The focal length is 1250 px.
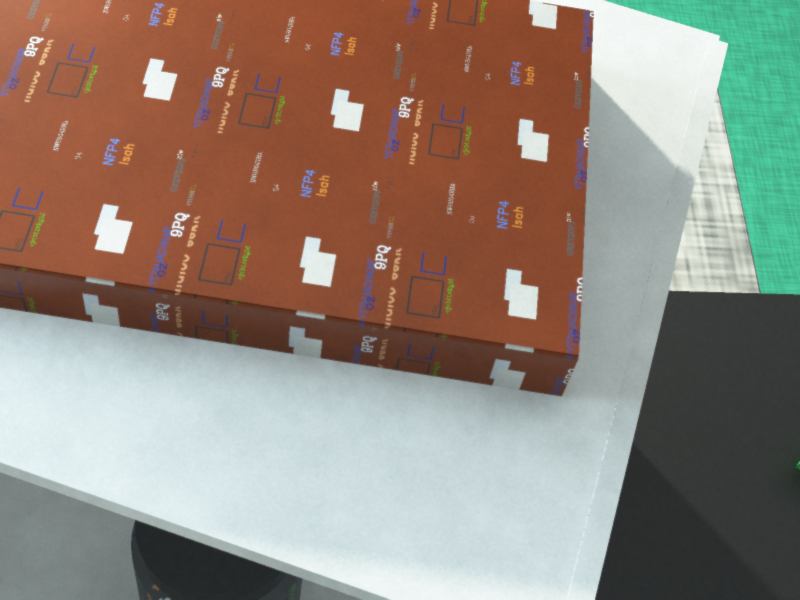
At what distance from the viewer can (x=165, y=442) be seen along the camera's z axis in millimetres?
372

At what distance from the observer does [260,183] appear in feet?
1.309

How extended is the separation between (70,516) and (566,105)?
34.9 centimetres

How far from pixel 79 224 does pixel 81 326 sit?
33 mm

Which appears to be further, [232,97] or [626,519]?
[626,519]

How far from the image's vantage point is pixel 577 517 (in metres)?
0.373

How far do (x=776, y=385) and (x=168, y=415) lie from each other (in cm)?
45.9

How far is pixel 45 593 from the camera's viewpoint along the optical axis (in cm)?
60.9

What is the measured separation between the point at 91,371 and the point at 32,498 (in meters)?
0.281

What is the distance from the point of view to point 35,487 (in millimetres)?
638

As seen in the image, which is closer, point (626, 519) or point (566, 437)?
point (566, 437)

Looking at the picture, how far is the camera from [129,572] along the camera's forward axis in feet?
2.030

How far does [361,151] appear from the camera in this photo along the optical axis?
0.411 m

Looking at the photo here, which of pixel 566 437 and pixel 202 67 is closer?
pixel 566 437

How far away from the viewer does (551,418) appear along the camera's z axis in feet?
1.281

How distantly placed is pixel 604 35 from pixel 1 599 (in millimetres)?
388

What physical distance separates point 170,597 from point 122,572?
0.152 m

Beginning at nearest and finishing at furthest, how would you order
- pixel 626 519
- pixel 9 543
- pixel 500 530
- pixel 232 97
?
pixel 500 530, pixel 232 97, pixel 9 543, pixel 626 519

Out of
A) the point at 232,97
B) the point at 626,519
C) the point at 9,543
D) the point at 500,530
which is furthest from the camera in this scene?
the point at 626,519

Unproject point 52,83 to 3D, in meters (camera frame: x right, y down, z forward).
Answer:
(-0.115, -0.072, 0.413)

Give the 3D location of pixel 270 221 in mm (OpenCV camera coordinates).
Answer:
(-41, -25, 391)

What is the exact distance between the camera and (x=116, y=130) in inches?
15.93

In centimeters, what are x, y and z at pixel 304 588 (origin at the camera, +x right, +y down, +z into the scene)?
(-4.8, 14.5, 62.4)
